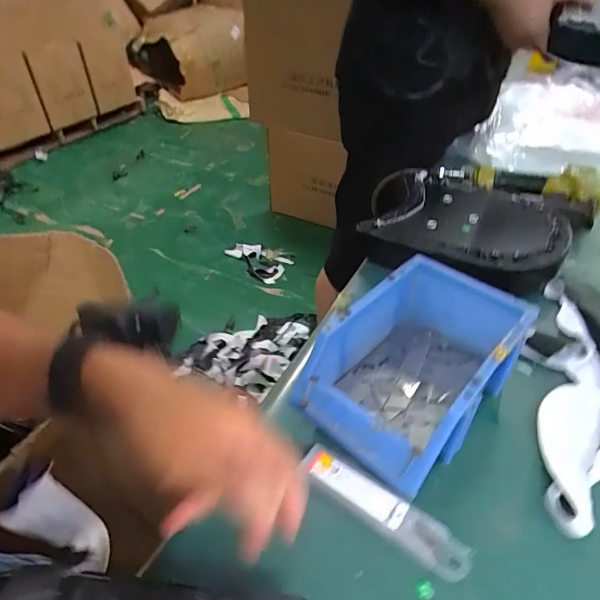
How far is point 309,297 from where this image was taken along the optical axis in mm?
1529

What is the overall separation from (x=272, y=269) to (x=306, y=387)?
131.9cm

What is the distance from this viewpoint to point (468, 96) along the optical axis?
0.745 meters

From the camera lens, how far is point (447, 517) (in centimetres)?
31.5

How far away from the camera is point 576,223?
599mm

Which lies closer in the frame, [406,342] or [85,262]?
[406,342]

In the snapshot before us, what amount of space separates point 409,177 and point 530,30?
0.220m

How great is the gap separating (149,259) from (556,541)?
1.749m

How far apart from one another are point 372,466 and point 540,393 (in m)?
0.180

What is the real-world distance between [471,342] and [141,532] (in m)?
0.332

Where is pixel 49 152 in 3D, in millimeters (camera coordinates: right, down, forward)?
(-1401, -823, 2498)

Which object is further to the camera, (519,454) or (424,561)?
(519,454)

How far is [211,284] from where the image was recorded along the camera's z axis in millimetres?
1699

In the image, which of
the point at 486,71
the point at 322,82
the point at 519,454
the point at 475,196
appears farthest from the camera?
the point at 322,82

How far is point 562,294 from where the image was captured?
48.8 centimetres

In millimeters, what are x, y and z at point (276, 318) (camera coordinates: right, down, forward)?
(-77, 63, 1498)

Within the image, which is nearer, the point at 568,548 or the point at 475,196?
the point at 568,548

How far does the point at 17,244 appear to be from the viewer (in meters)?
1.093

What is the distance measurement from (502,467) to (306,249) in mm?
1400

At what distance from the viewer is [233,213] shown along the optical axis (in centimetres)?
205.3

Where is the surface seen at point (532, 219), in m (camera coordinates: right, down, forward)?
(0.272, -0.094, 0.523)

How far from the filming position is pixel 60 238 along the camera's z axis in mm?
1042

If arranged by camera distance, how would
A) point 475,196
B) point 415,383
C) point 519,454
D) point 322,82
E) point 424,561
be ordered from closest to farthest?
point 424,561 → point 519,454 → point 415,383 → point 475,196 → point 322,82
